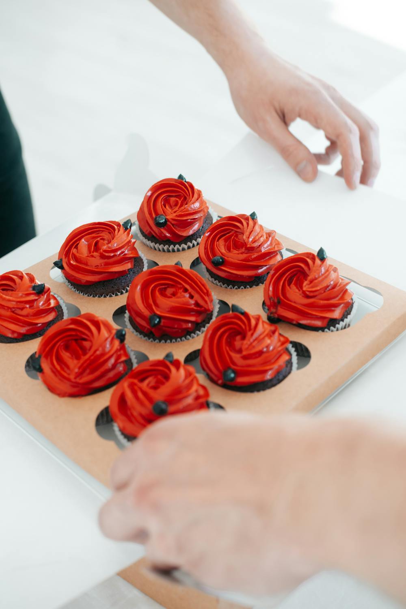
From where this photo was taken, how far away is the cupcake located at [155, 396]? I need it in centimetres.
approximately 62.5 cm
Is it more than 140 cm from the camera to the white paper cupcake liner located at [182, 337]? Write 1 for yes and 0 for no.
0
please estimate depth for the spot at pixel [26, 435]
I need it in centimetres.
approximately 67.5 cm
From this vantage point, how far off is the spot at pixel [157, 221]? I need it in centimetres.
approximately 78.3 cm
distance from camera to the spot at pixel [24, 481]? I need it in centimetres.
approximately 64.7 cm
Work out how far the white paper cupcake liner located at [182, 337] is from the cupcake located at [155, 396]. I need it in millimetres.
approximately 100 mm
